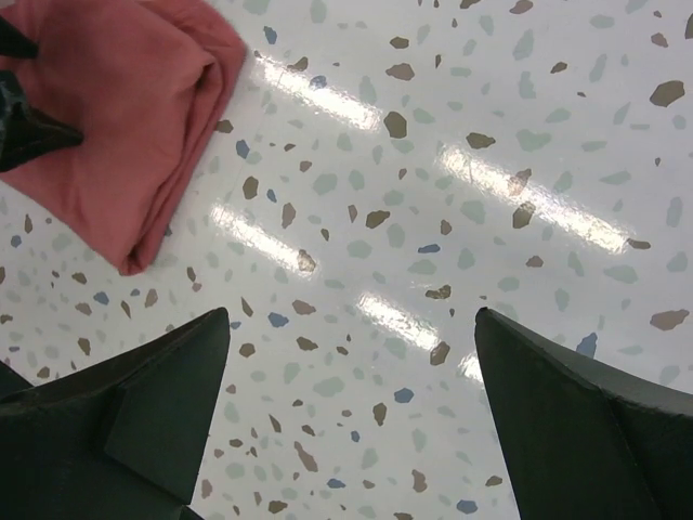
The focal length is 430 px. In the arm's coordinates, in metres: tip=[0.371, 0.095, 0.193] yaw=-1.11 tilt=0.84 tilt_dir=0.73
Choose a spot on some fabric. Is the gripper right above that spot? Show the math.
Fabric: at (141, 75)
Spot straight below the gripper: (419, 272)
Error right in the picture ≈ -0.231 m
Error up in the picture ≈ 0.160 m
Picture right, in the arm's axes = (cos(yaw), sin(yaw)) = (cos(-1.11), sin(-1.11)) = (0.445, -0.896)
Picture up, in the arm's axes = (-sin(yaw), cos(yaw)) = (0.896, 0.445)
Move = error right × picture right + error up × picture up = -0.231 × (0.445, -0.896) + 0.160 × (0.896, 0.445) = (0.041, 0.278) m
New position = tip + move = (0.371, 0.095) + (0.041, 0.278) = (0.412, 0.373) m
Length of the move = √(0.041² + 0.278²) = 0.281 m
Lined up (within 0.02 m)? 0.281 ≥ 0.02, so no
